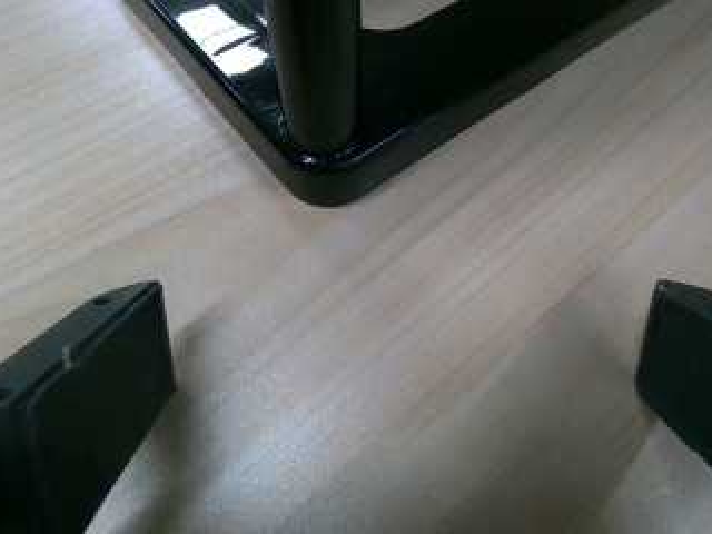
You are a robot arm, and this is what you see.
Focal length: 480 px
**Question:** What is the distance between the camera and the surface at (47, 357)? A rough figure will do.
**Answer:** Somewhere near 6 centimetres.

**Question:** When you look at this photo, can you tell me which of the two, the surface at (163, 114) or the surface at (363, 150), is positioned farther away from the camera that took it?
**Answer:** It would be the surface at (163, 114).

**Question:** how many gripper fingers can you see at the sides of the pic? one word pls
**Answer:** Two

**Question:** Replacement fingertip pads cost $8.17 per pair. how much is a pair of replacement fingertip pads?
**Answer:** A pair of replacement fingertip pads costs $8.17.

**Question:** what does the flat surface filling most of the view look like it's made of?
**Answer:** wood or wood laminate

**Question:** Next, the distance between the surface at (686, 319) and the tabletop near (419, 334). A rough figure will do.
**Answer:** About 5 centimetres.

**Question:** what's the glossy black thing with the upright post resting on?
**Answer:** a light wood-grain surface

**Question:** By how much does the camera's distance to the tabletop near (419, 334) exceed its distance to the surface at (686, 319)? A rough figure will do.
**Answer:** It's 3 centimetres farther away.

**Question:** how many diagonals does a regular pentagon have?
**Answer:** A regular pentagon has five diagonals.

